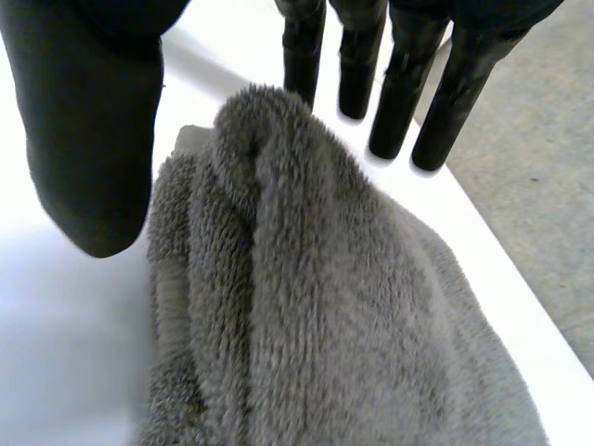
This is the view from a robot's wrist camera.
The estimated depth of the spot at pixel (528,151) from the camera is 606 millimetres.
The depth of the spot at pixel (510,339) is 384 millimetres.
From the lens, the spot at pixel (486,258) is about 506 millimetres away.
